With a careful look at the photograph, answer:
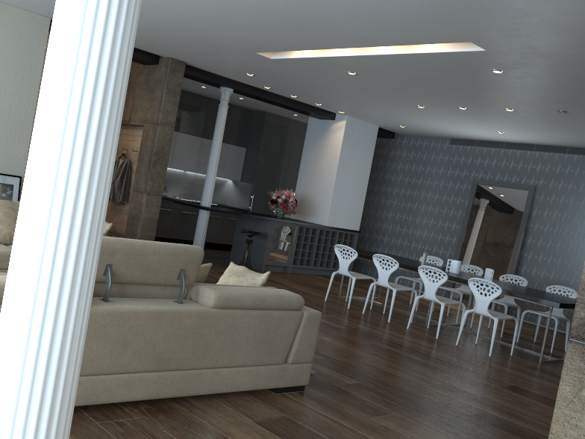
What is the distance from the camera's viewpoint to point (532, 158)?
37.5 feet

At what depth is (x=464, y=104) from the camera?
29.3ft

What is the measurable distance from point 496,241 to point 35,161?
1111cm

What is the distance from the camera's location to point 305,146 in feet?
42.1

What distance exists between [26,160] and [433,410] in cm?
592

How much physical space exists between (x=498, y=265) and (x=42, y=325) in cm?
1101

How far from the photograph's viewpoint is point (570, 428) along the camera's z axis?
8.56ft

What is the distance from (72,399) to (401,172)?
12.4 m

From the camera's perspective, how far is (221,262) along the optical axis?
11558 millimetres

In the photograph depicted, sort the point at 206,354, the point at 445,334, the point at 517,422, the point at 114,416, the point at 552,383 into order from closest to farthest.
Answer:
1. the point at 114,416
2. the point at 206,354
3. the point at 517,422
4. the point at 552,383
5. the point at 445,334

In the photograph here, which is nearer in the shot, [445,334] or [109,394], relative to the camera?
[109,394]

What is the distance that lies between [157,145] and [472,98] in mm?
4393

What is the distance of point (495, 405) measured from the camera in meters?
5.36

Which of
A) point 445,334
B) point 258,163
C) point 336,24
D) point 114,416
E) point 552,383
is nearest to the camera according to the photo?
point 114,416

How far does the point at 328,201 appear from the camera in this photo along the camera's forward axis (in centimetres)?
1224

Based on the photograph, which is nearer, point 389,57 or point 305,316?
point 305,316

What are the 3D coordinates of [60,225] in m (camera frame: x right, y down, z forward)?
(-0.46, 0.01, 1.29)

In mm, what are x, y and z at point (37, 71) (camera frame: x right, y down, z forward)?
(-3171, -1843, 8185)

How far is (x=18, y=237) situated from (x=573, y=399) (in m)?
2.20

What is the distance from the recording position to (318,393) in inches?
187

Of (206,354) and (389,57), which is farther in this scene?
(389,57)

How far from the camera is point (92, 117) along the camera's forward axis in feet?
4.26

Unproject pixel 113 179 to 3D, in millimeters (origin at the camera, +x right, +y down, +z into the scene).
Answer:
(-2780, -618, 10204)
